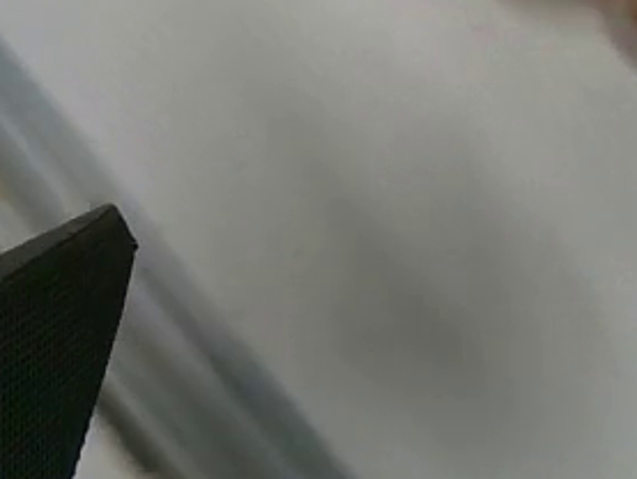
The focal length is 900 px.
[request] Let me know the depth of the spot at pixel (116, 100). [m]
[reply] ~0.274 metres.
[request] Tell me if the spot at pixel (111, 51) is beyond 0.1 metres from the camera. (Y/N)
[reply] Y.
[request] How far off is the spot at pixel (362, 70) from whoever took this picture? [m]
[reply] ~0.253 metres.
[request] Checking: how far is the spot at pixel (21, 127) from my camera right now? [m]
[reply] ~0.284 metres.
